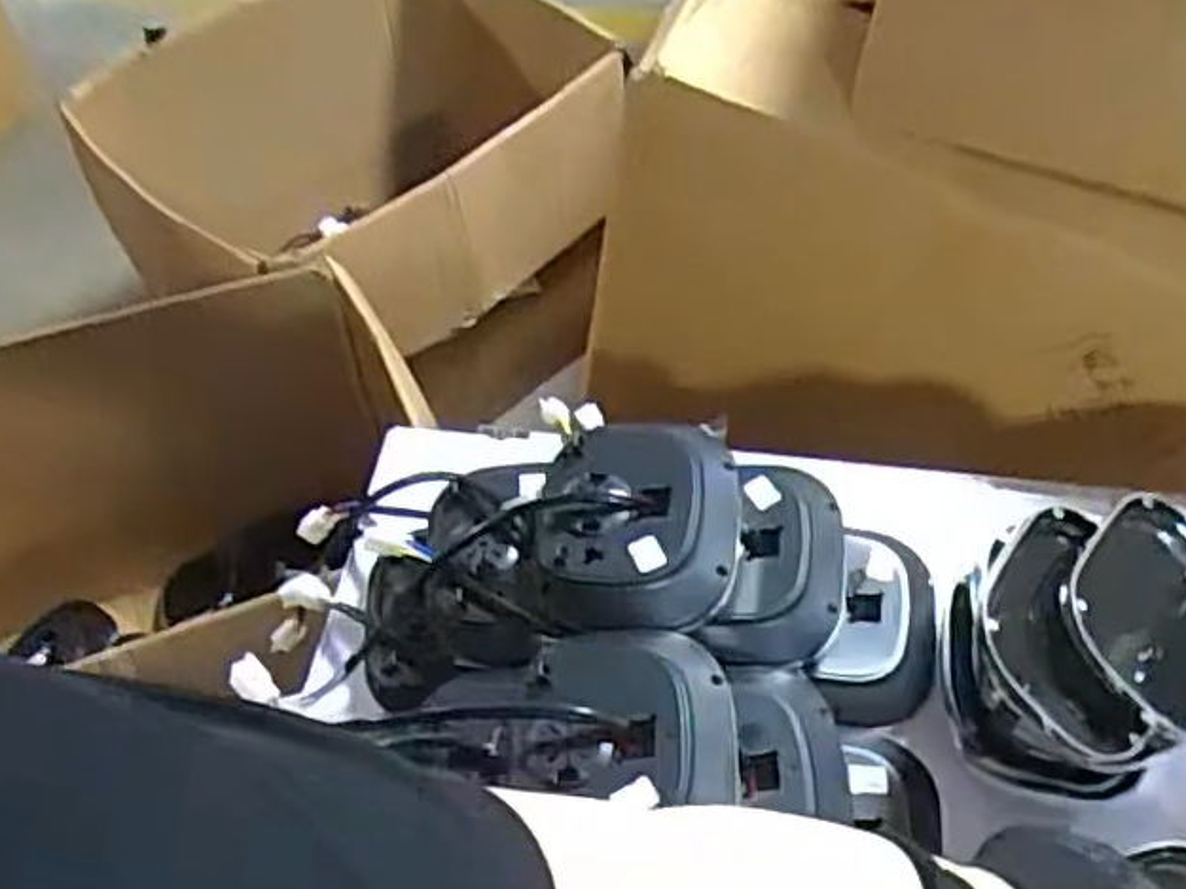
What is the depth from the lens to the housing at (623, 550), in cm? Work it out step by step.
Opposite edges: (532, 533), (740, 533)
Real span across the view ≈ 12.1 cm
Apparent span = 740 - 532 = 208 px
Focal length ≈ 1120 px
Depth = focal length * real span / apparent span = 1120 * 12.1 / 208 = 65.2 cm
